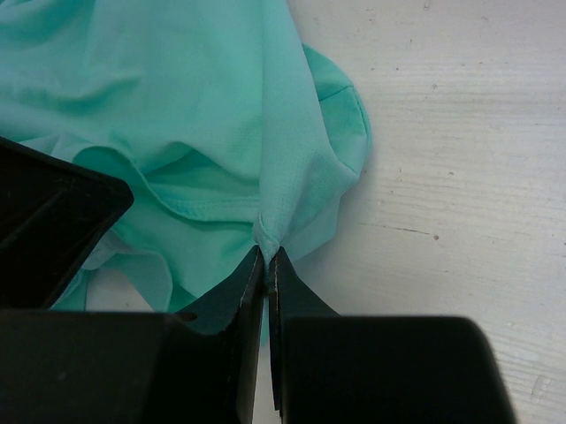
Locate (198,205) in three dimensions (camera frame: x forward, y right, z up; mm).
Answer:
(212, -52, 7)

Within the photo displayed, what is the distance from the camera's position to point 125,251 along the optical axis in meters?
0.20

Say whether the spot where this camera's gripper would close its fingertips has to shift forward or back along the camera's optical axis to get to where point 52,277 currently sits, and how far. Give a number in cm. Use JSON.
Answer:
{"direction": "back", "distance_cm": 3.1}

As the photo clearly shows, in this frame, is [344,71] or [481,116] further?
[344,71]

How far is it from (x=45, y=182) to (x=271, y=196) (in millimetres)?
83

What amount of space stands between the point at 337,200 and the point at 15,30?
0.27 meters

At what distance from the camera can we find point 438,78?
0.19 m

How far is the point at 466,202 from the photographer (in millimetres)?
179

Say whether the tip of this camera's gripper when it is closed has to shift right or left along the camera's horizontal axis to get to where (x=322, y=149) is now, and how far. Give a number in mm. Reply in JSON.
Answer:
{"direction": "right", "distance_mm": 24}

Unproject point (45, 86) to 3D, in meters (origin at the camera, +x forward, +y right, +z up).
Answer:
(0.245, -0.170, 0.094)

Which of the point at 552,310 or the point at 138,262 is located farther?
the point at 138,262

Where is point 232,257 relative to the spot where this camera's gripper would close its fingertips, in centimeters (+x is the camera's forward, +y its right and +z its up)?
(5.3, -2.4, -0.7)

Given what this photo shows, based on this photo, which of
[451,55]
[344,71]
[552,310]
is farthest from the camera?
[344,71]

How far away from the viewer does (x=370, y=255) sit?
194 mm

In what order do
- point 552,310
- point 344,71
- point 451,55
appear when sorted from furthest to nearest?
point 344,71 > point 451,55 > point 552,310

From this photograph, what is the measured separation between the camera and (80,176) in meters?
0.13

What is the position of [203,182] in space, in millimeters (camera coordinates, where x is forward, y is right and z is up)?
(216, -49, 22)

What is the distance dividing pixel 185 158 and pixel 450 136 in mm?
155

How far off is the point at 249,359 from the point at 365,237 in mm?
120

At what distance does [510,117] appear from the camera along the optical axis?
0.18 meters

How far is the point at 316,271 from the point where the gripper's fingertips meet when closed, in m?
0.06

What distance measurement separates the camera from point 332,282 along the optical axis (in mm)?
200

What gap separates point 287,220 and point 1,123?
219 millimetres

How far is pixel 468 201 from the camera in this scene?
17.9 cm

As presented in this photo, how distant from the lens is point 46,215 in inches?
4.77

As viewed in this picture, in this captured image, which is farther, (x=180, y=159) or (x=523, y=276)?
(x=180, y=159)

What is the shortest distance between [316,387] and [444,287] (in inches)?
6.71
